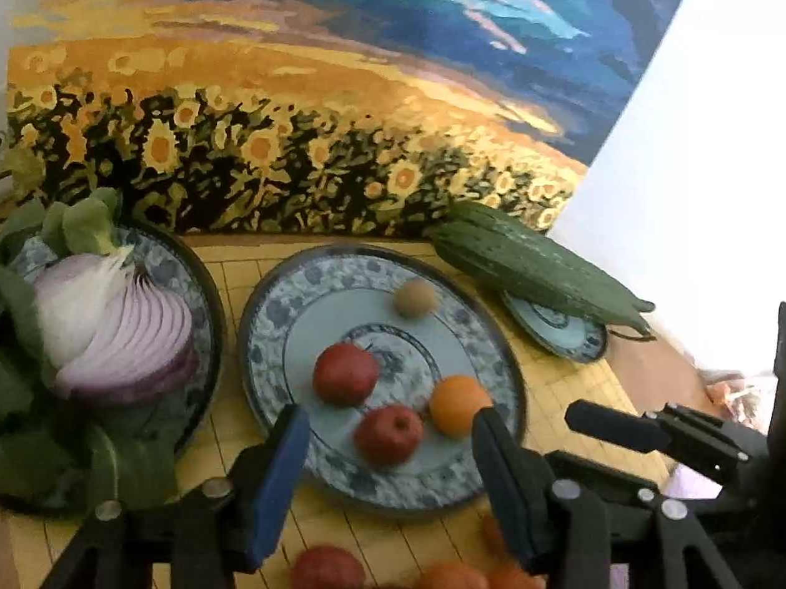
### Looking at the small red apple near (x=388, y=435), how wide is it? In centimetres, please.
2.8 centimetres

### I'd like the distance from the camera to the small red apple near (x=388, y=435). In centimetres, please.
16.5 centimetres

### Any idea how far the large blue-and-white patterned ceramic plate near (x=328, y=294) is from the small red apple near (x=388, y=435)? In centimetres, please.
10.4 centimetres

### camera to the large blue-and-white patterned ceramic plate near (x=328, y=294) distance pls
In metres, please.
0.236 metres

